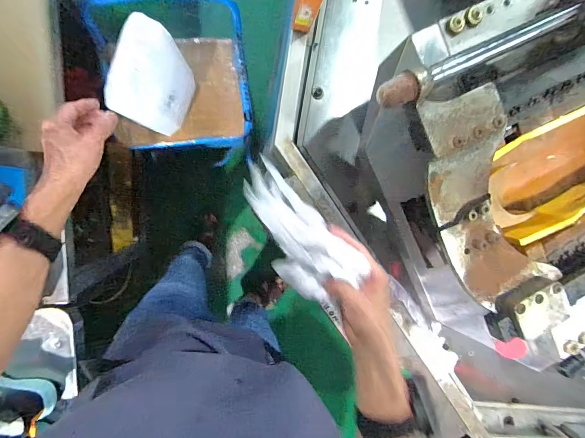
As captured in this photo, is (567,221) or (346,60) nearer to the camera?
(567,221)

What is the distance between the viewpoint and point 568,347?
0.498 metres

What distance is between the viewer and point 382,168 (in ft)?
1.634

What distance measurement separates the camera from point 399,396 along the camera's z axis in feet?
1.207

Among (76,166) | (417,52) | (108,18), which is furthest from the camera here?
(108,18)

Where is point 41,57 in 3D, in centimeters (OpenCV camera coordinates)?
(-48.4, -31.2, 61.4)

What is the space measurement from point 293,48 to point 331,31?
0.145 metres

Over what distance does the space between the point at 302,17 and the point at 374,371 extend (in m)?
0.533

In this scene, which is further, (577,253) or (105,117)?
(577,253)

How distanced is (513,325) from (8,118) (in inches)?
35.37

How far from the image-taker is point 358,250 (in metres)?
0.393

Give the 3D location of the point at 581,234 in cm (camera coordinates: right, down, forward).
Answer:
(45.3, 2.5, 49.9)

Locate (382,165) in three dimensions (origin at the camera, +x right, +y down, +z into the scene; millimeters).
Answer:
(140, -84, 497)

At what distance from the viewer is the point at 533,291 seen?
1.453ft

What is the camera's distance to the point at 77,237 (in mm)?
1103

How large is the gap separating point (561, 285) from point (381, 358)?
0.275m

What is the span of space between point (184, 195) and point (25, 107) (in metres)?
0.706

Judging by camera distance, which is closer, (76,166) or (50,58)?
(76,166)

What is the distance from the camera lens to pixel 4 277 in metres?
0.307

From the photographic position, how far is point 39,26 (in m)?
0.599

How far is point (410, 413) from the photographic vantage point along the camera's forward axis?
0.370m

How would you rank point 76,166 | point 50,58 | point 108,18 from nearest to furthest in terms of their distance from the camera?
1. point 76,166
2. point 50,58
3. point 108,18

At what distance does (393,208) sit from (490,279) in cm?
16.7
